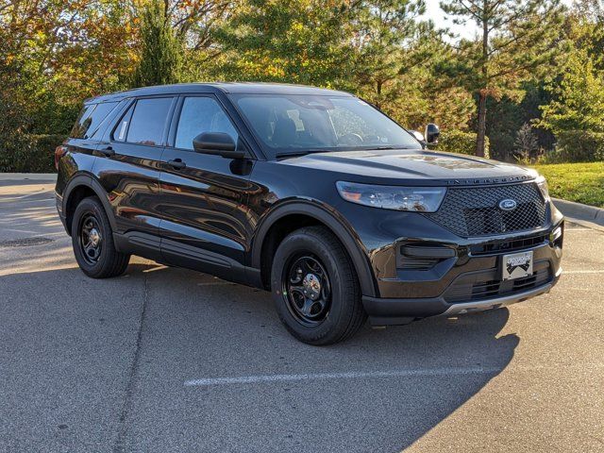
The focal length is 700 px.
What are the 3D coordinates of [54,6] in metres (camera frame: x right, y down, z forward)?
(-8.23, -7.32, 23.17)

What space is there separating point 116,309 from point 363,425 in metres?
2.92

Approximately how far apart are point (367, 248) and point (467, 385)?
990mm

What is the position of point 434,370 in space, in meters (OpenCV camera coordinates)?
(0.82, 0.89, 4.30)

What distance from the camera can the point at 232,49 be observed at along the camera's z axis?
20469 millimetres

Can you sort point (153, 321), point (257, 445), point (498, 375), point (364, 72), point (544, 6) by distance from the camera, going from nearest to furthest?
point (257, 445), point (498, 375), point (153, 321), point (364, 72), point (544, 6)

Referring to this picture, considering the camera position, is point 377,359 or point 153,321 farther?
point 153,321

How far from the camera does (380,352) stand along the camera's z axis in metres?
4.65

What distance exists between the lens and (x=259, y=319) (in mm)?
5449

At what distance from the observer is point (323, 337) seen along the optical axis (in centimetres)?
462

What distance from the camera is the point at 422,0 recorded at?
20828mm

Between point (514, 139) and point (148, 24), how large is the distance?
35.3m

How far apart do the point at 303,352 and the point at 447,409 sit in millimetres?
1214

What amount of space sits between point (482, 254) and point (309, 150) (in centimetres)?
160

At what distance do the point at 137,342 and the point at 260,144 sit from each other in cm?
166

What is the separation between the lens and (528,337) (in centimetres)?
490

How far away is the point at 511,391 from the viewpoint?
3.93m

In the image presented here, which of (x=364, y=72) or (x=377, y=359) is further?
(x=364, y=72)

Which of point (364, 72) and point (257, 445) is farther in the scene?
point (364, 72)

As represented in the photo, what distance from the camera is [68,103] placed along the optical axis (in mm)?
25484

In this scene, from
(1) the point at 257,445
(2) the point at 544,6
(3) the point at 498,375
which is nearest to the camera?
(1) the point at 257,445

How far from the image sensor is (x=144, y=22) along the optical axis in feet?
63.6

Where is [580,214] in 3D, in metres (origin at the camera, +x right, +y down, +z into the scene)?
(4.40, -0.19, 11.00)
